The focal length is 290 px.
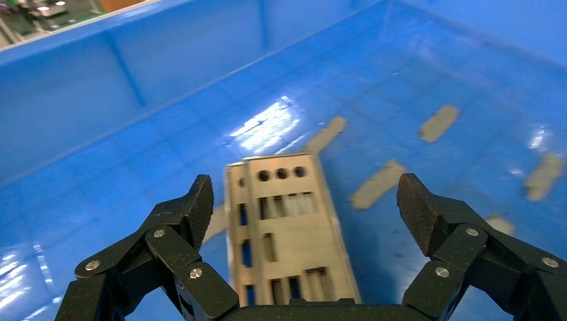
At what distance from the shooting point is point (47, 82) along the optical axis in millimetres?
186

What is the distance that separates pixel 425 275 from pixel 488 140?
0.19 meters

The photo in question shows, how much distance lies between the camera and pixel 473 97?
25.3cm

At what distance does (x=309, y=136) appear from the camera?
23.2 cm

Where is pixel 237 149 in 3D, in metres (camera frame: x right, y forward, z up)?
(-0.036, 0.225, 0.011)

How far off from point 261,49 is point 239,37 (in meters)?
0.03

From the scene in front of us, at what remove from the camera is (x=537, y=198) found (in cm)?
19.1

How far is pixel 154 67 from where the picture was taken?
0.23 metres

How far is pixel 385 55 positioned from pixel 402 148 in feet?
0.41

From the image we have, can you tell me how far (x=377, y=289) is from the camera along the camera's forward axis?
0.532 feet

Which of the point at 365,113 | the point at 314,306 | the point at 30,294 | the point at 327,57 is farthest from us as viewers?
the point at 327,57

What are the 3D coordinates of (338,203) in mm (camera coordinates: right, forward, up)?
(37, 196, -26)

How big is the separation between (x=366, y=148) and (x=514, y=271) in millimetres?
137

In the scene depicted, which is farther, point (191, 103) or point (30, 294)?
point (191, 103)

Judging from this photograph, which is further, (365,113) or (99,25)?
(365,113)

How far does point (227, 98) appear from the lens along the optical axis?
26.0 cm

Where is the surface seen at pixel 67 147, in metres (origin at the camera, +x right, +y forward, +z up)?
(-0.167, 0.223, 0.013)

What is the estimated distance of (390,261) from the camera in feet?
0.56

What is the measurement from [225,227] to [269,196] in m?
0.04

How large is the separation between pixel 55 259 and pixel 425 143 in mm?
264

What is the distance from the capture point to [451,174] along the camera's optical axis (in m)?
0.21

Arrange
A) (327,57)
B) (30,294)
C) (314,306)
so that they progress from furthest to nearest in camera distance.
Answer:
(327,57) > (30,294) > (314,306)
